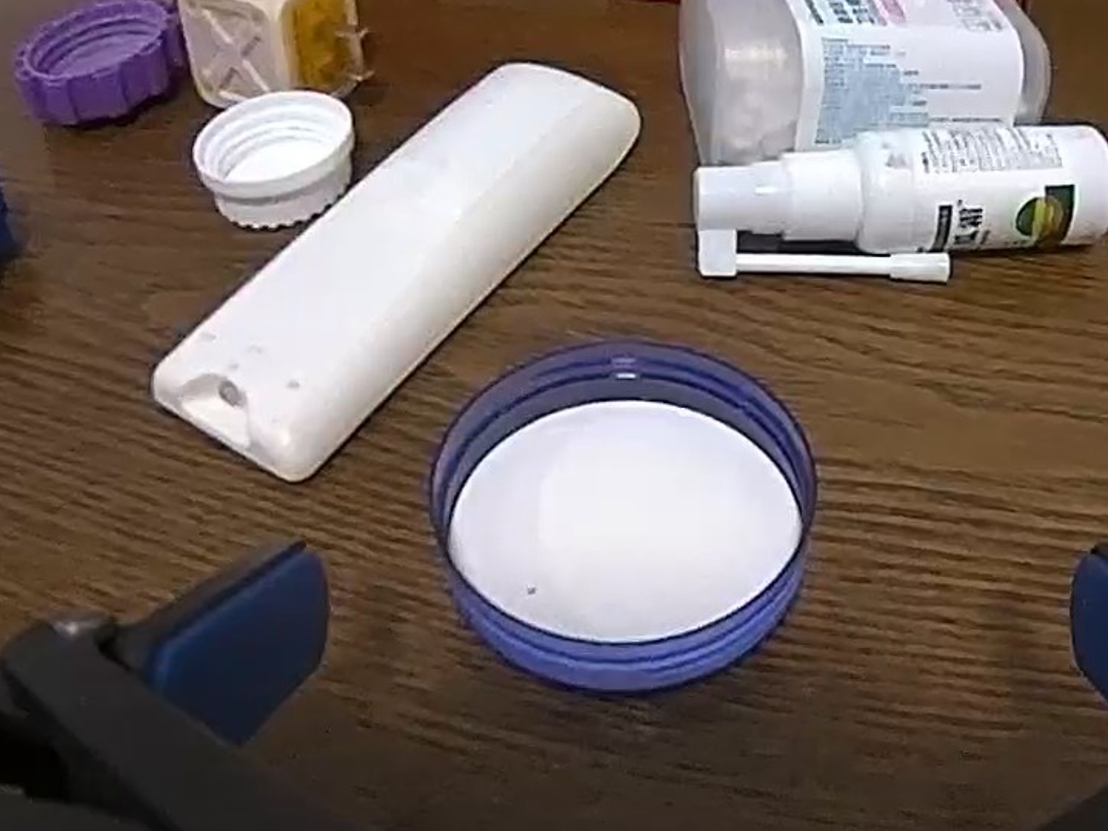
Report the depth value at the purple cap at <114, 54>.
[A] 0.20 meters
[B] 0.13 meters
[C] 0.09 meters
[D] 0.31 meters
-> D
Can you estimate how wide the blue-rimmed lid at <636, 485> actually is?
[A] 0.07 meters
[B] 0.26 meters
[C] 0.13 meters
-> A
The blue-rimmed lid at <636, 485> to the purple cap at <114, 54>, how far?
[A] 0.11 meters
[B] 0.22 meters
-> B
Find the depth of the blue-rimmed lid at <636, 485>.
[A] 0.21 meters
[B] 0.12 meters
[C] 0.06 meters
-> A
